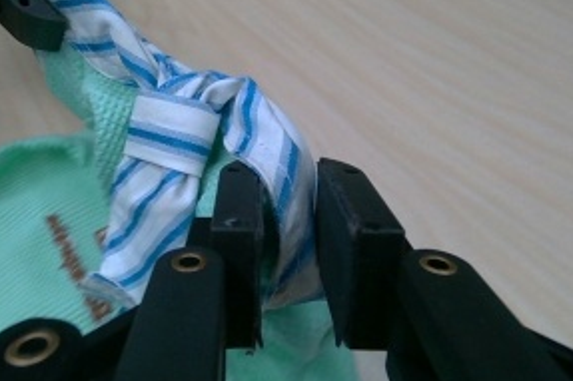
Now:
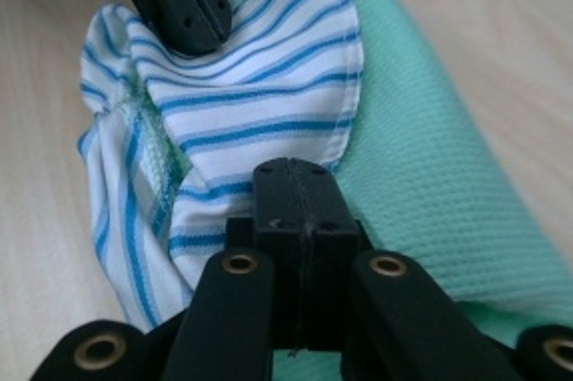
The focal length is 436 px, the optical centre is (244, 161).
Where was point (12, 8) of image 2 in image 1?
out of view
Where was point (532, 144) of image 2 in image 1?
hidden
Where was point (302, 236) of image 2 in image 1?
on the gripper
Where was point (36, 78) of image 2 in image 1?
out of view
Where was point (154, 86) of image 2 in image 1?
moved
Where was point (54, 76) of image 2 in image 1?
out of view
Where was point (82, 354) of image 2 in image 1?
on the gripper
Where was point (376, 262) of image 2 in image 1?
on the gripper
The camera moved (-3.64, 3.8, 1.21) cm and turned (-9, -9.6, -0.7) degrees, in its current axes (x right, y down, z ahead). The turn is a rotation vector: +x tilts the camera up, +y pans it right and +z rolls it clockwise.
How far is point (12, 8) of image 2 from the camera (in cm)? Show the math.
Same point in image 1: out of view, so can't triangulate
Depth by eye ≈ 23.4 cm
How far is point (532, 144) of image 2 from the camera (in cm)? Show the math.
Same point in image 1: hidden, so can't triangulate
Depth by eye ≈ 15.3 cm
